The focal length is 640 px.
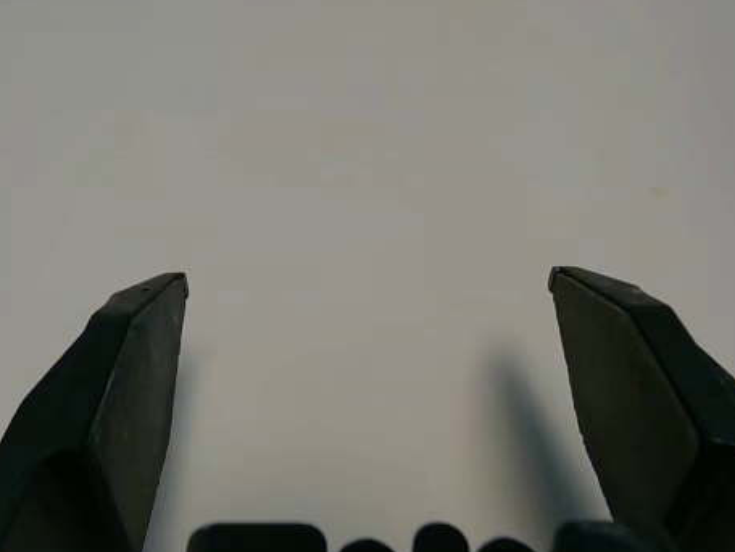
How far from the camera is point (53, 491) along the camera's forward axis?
2.91 inches

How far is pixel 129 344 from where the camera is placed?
0.301ft

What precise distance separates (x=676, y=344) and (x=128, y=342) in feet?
0.259

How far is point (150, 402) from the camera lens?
0.325ft

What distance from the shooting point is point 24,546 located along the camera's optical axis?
0.067 m

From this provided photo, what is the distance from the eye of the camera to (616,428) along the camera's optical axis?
10.1 centimetres

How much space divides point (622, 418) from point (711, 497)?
0.73 inches

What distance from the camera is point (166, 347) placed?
11.0cm

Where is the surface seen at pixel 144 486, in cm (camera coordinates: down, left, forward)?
(3.1, 3.3, 9.2)

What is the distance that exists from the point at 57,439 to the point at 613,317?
8.3 cm

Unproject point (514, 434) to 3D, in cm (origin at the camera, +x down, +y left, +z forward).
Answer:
(3.6, -3.3, 14.6)

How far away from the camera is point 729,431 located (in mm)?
79

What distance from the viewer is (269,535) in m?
0.062

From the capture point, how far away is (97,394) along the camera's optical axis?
0.080 metres

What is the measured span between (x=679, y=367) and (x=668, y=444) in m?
0.011

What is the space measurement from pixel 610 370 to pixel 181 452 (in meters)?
0.092

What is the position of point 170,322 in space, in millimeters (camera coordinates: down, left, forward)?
(8, 36, 112)

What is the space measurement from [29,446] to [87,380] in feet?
0.039
